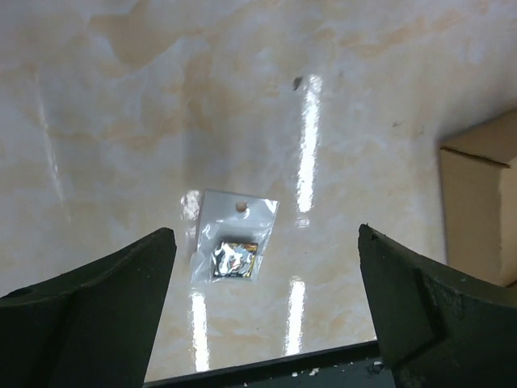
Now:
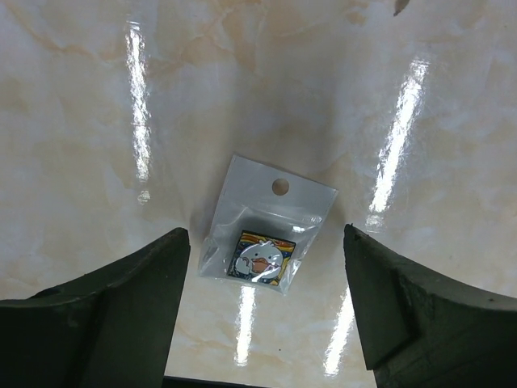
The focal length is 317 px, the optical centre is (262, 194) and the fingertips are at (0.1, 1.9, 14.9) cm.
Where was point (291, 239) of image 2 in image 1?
[254, 241]
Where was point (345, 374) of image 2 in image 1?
[307, 335]
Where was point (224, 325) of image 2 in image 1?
[213, 319]
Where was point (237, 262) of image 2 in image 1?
[219, 265]
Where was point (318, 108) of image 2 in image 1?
[258, 151]
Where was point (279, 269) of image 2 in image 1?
[249, 265]
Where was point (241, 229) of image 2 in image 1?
[219, 241]
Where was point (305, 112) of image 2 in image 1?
[250, 154]
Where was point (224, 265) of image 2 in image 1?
[210, 270]
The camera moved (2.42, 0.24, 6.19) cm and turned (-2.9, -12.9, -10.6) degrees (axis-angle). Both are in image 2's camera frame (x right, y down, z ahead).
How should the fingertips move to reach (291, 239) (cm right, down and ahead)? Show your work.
Match in image 1: (254, 241)
Lens distortion: small
Without the rotation = (254, 241) rotated by (2.9, 12.9, 10.6) degrees = (318, 230)
Shift in x = 318 - 291 = 27 px
Pixels from centre = 318 - 262 = 56 px
Depth = (focal length * move right - pixels from centre * move ahead) / shift = (317 * 2.42 - 56 * 6.19) / 27 = (767.14 - 346.64) / 27 = 420.5 / 27 = 15.6 cm
Right of the camera = (x - centre x) * depth / focal length = (291 - 262) * 15.6 / 317 = 1.4 cm
Down from the camera = (y - centre y) * depth / focal length = (239 - 194) * 15.6 / 317 = 2.2 cm
Offset = (right, down, depth) - fingertips = (1.4, 2.2, 15.6) - (0.1, 1.9, 14.9) = (1.3, 0.3, 0.7) cm
Between the fingers? yes
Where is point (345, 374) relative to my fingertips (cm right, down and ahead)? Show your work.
Match in image 1: (307, 335)
Lens distortion: small
Without the rotation = (307, 335) rotated by (2.9, 12.9, 10.6) degrees = (354, 335)
Shift in y = 335 - 374 = -39 px
Pixels from centre = 335 - 194 = 141 px
Depth = (focal length * move down - pixels from centre * move ahead) / shift = (317 * 0.24 - 141 * 6.19) / (-39) = (76.08 - 872.79) / (-39) = -796.71 / (-39) = 20.4 cm
Right of the camera = (x - centre x) * depth / focal length = (345 - 262) * 20.4 / 317 = 5.3 cm
Down from the camera = (y - centre y) * depth / focal length = (374 - 194) * 20.4 / 317 = 11.6 cm
Offset = (right, down, depth) - fingertips = (5.3, 11.6, 20.4) - (0.1, 1.9, 14.9) = (5.2, 9.7, 5.5) cm
Between the fingers? no
